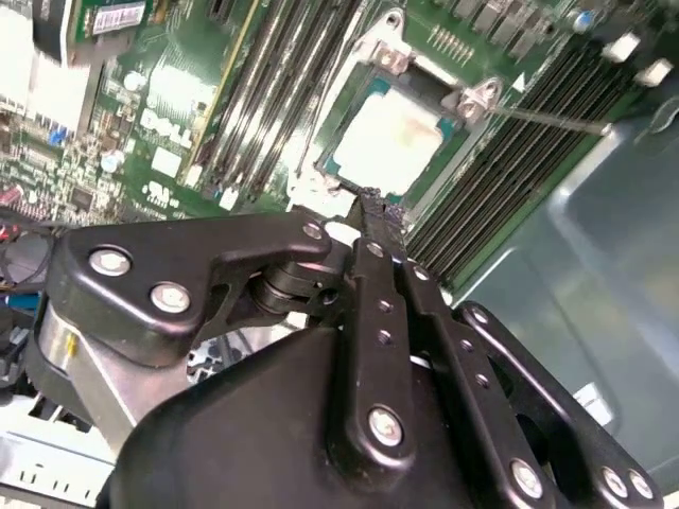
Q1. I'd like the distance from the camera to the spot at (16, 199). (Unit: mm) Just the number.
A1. 235

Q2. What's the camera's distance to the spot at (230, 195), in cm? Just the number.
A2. 21.4

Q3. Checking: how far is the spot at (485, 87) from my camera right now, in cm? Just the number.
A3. 19.5

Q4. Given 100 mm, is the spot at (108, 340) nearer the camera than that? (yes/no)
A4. yes

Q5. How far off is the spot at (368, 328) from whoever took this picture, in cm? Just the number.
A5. 8.3

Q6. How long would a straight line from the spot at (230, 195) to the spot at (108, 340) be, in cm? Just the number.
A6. 15.3

